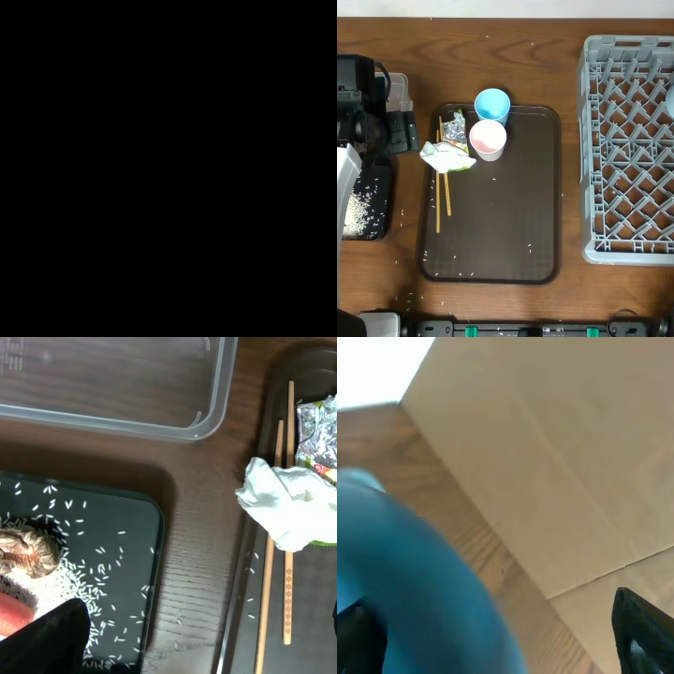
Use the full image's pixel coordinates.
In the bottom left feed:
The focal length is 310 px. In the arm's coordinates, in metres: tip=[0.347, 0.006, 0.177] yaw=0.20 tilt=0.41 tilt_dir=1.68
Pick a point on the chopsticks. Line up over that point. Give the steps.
Chopsticks: pixel (287, 580)
Where the gripper would land: (203, 533)
Offset right in the image ≈ 0.077 m
Offset up in the image ≈ -0.042 m
Image right, in the arm's axes = (cos(yaw), sin(yaw)) = (cos(0.20), sin(0.20)) = (0.980, 0.199)
Image up, in the arm's axes = (-sin(yaw), cos(yaw)) = (-0.199, 0.980)
Move = offset right × image right + offset up × image up = 0.077 × (0.980, 0.199) + (-0.042) × (-0.199, 0.980) = (0.084, -0.026) m
Goal = tip + move = (0.347, 0.006) + (0.084, -0.026) = (0.431, -0.020) m
Distance to move = √(0.084² + (-0.026)²) = 0.088 m
Lined up to begin with (within 0.02 m)? 0.088 ≥ 0.02, so no
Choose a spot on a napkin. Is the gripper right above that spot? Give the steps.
Napkin: pixel (300, 509)
Where the gripper would land: (203, 533)
Offset right in the image ≈ 0.077 m
Offset up in the image ≈ 0.024 m
Image right, in the arm's axes = (cos(yaw), sin(yaw)) = (cos(0.20), sin(0.20)) = (0.980, 0.199)
Image up, in the arm's axes = (-sin(yaw), cos(yaw)) = (-0.199, 0.980)
Move = offset right × image right + offset up × image up = 0.077 × (0.980, 0.199) + 0.024 × (-0.199, 0.980) = (0.071, 0.039) m
Goal = tip + move = (0.347, 0.006) + (0.071, 0.039) = (0.418, 0.045) m
Distance to move = √(0.071² + 0.039²) = 0.081 m
Lined up (within 0.02 m)? 0.081 ≥ 0.02, so no
